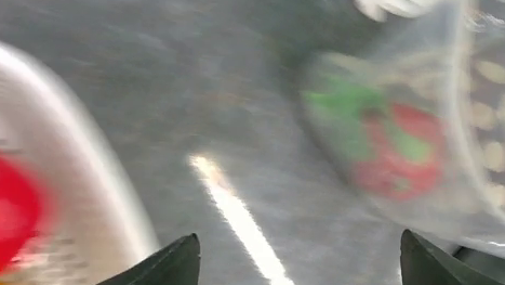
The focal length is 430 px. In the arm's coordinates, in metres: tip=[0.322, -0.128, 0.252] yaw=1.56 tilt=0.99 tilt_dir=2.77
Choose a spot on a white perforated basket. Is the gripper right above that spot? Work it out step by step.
White perforated basket: at (12, 106)
Where the gripper would land: (169, 216)
Gap right in the picture ≈ -0.112 m
Gap up in the picture ≈ 0.080 m
Picture right, in the arm's axes = (cos(yaw), sin(yaw)) = (cos(1.56), sin(1.56)) = (0.011, 1.000)
Picture up, in the arm's axes = (-sin(yaw), cos(yaw)) = (-1.000, 0.011)
Move = gap right * picture right + gap up * picture up = -0.112 * (0.011, 1.000) + 0.080 * (-1.000, 0.011) = (-0.081, -0.111) m
Target = tip + move = (0.322, -0.128) + (-0.081, -0.111) = (0.241, -0.239) m
Length of the move = sqrt((-0.081)^2 + (-0.111)^2) = 0.137 m
Lined up (within 0.02 m)? 0.137 >= 0.02, so no
